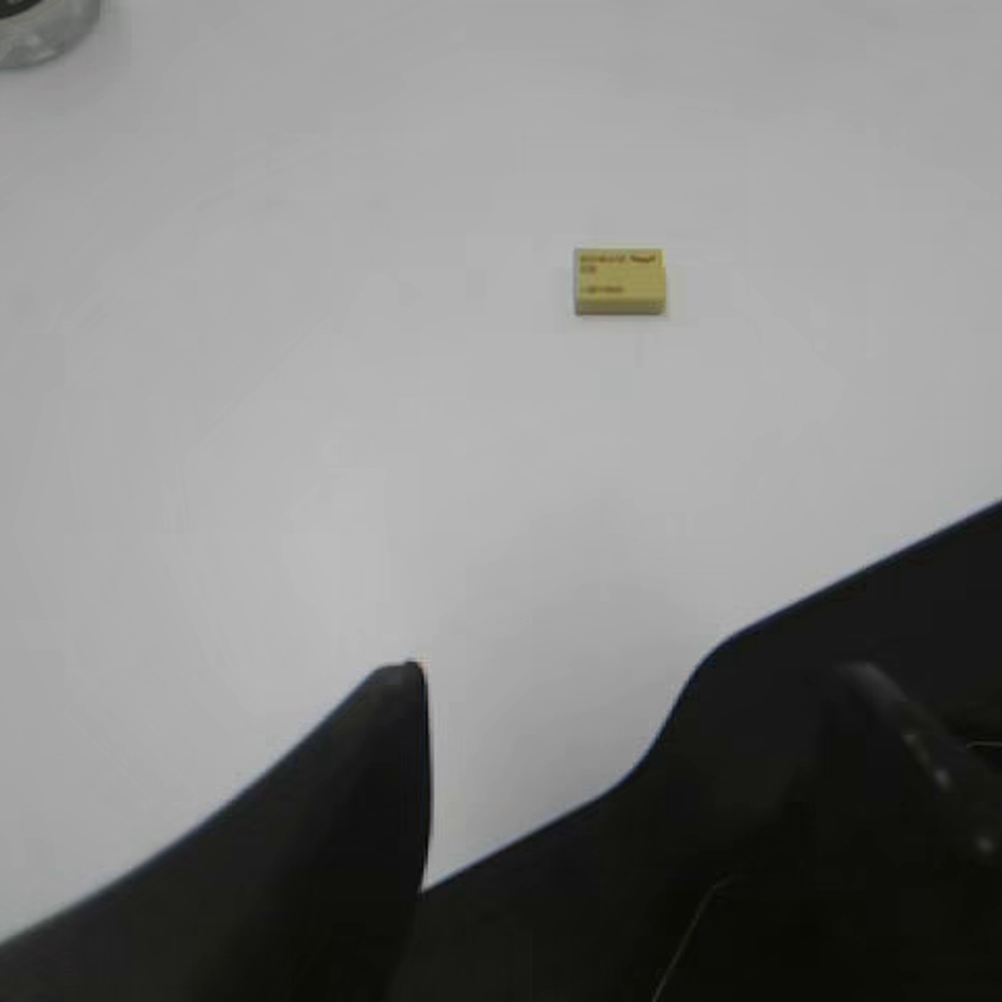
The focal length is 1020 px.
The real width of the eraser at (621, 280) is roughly 32 millimeters.
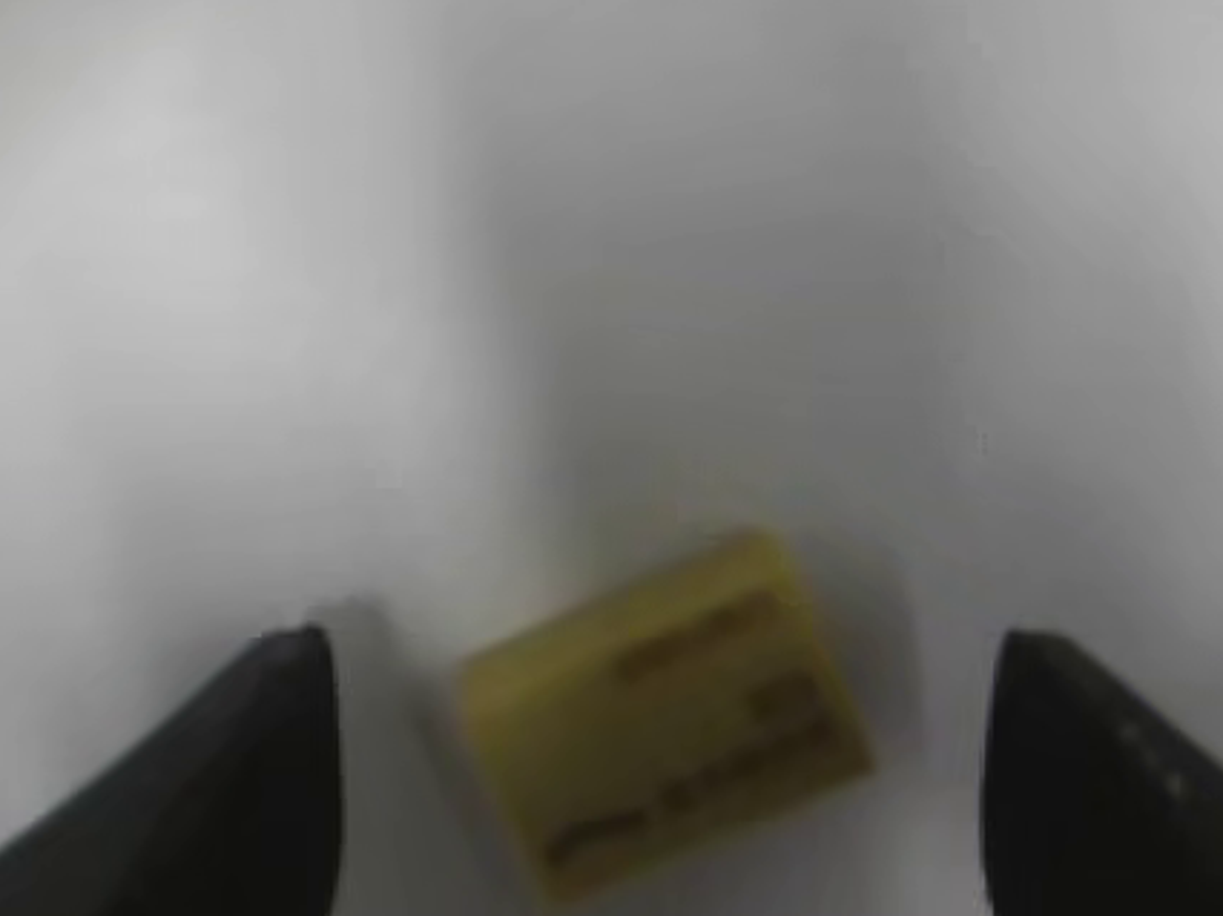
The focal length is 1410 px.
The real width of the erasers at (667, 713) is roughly 32 millimeters.
